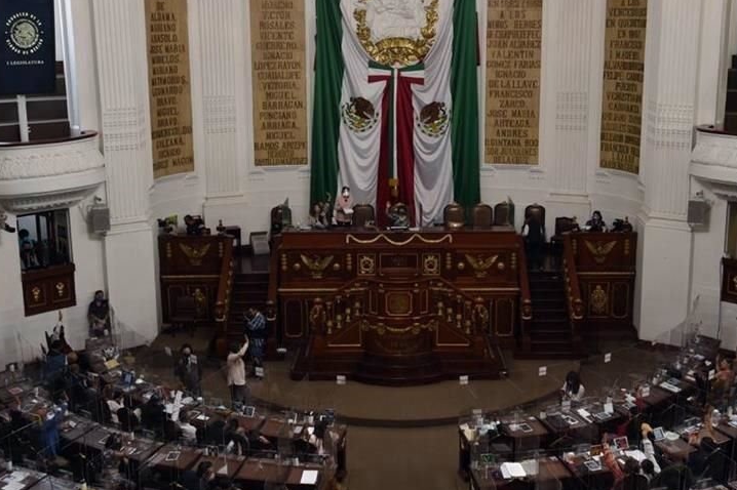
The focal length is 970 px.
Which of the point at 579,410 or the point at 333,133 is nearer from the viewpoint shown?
the point at 579,410

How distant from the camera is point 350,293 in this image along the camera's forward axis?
64.9 ft

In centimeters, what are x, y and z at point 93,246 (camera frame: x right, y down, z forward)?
(-554, 3, 1983)

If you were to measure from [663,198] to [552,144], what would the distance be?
12.3ft

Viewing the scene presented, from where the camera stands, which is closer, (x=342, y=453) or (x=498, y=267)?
(x=342, y=453)

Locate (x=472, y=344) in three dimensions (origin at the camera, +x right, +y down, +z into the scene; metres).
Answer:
(2.02, 1.94, 18.88)

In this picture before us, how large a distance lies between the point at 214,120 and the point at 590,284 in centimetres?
930

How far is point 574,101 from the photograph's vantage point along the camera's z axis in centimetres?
2228

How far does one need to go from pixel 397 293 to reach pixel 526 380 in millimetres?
2975

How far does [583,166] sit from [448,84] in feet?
12.2

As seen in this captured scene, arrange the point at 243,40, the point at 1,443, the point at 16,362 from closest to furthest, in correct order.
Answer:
1. the point at 1,443
2. the point at 16,362
3. the point at 243,40

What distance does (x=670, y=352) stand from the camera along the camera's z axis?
19.2 metres

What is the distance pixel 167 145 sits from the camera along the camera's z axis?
21672 millimetres

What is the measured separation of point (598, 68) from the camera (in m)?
21.8

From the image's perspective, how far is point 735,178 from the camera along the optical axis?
17.8m

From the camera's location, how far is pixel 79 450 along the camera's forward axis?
13903mm

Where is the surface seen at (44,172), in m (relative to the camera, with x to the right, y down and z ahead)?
(-5.96, -1.34, 18.11)

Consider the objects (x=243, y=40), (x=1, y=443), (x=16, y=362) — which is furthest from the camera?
(x=243, y=40)

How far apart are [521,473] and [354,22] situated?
13064 mm

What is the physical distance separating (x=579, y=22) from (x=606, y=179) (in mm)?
3642

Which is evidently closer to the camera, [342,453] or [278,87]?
[342,453]

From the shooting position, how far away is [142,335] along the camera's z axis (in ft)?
66.8

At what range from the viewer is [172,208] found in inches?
870
